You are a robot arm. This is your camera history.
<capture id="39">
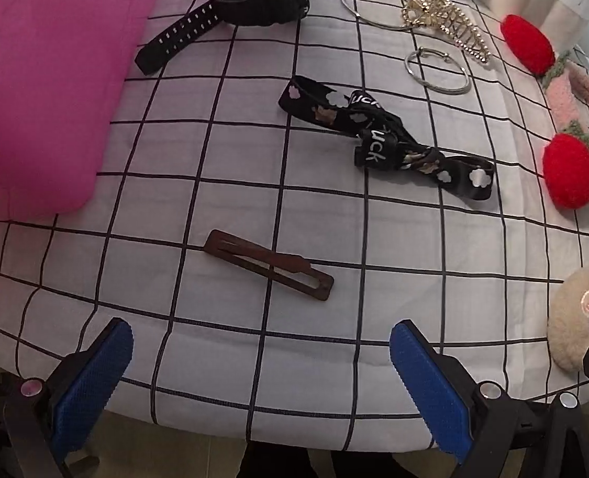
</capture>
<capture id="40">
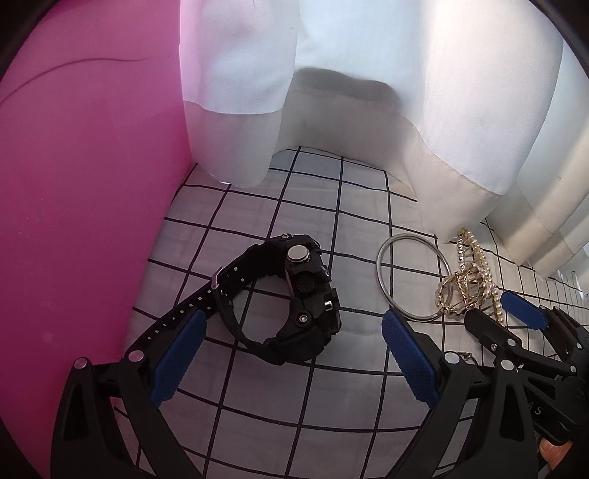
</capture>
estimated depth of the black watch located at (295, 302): 0.092 meters
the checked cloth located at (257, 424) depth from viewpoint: 0.098 meters
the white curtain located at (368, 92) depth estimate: 0.164 meters
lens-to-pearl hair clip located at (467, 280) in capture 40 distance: 0.129 meters
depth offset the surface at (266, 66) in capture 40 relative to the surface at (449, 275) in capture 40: -0.045 meters
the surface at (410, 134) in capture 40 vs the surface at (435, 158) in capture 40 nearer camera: the surface at (435, 158) in capture 40
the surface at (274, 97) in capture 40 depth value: 0.133 meters
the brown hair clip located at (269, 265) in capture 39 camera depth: 0.159 meters
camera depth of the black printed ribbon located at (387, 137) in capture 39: 0.159 meters
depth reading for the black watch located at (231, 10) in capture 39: 0.181 meters
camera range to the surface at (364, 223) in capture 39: 0.170 meters
